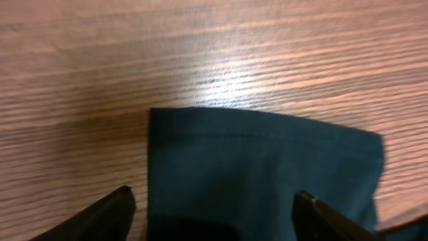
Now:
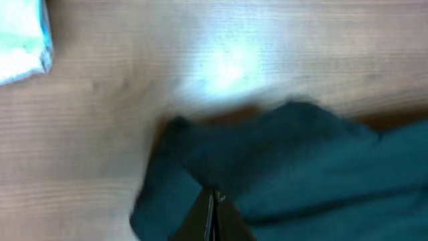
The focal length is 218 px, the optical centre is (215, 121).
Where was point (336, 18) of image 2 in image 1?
[400, 102]
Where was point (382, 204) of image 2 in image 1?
out of view
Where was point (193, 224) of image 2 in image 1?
on the gripper
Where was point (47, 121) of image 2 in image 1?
out of view
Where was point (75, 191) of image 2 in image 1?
out of view
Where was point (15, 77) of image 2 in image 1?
out of view
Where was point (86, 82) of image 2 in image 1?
out of view
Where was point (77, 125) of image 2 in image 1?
out of view
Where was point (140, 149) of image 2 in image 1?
out of view
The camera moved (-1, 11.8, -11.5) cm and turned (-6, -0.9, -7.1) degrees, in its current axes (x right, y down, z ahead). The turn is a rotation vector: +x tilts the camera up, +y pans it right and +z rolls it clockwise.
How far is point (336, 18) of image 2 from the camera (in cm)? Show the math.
Match in image 1: (400, 102)
Lens distortion: small
With the camera's turn undone = (400, 102) rotated by (6, 0.9, 7.1) degrees = (410, 102)
Disparity in y = 102 - 18 = 84 px
Pixels from centre = 102 - 121 = -19 px
Depth = (focal length * move down - pixels from centre * move ahead) / disparity = (218 * 11.8 - (-19) * (-11.5)) / 84 = (2572.4 - 218.5) / 84 = 2353.9 / 84 = 28.0 cm
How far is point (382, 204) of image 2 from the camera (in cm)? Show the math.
Match in image 1: out of view, so can't triangulate
Depth by eye: about 30.3 cm
